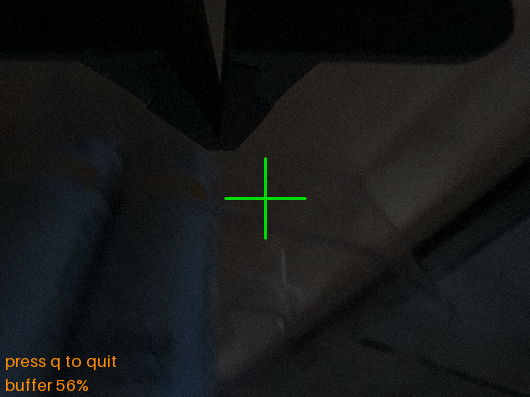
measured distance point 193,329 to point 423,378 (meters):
3.004
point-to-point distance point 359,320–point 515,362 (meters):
2.943
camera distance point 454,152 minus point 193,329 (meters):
0.114
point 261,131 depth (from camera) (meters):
0.229
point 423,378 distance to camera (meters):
2.612
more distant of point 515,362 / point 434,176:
point 515,362
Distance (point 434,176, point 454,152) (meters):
0.021
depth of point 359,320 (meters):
0.344
